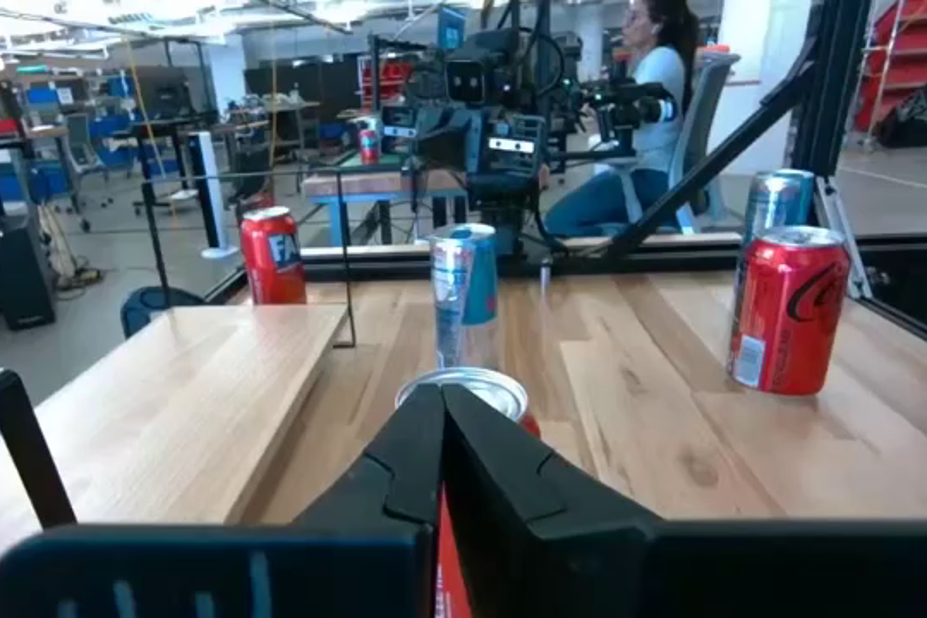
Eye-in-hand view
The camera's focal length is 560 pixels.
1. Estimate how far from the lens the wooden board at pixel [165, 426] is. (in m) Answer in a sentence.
From the lens, the wooden board at pixel [165, 426] is about 0.372 m away.
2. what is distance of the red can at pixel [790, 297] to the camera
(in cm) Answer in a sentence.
The distance between the lens and the red can at pixel [790, 297] is 38.8 cm.
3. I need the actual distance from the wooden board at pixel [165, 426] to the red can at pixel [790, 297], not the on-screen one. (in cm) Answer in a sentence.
The distance of the wooden board at pixel [165, 426] from the red can at pixel [790, 297] is about 44.1 cm.
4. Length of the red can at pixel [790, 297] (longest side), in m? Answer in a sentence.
In the real world, the longest dimension of the red can at pixel [790, 297] is about 0.123 m.
